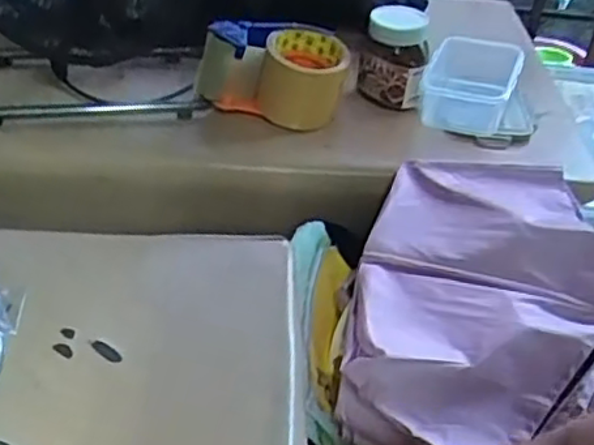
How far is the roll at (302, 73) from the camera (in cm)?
82.2
